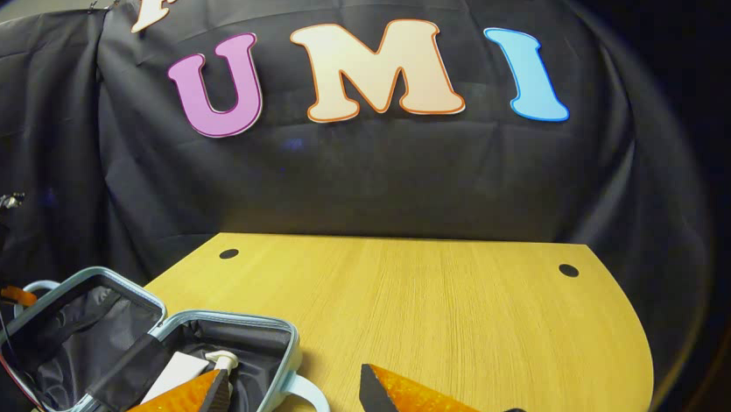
The 3D distance between the cream-capped bottle at (x=221, y=359) and the surface at (x=495, y=169) comes to 746 mm.
Seen from the camera, the cream-capped bottle at (x=221, y=359) lies at a depth of 296 mm.
In this photo, of the surface at (x=198, y=73) and the wooden table at (x=446, y=305), the more distant one is the surface at (x=198, y=73).
The z-distance from the camera to the surface at (x=308, y=150) is 716 mm.
Measured from the camera, the surface at (x=420, y=191) is 726 mm away.
Between the surface at (x=129, y=220) and the surface at (x=495, y=169), the nearer to the camera turns out to be the surface at (x=495, y=169).
Going straight from the surface at (x=214, y=356) to the wooden table at (x=446, y=305) covers 408 mm.
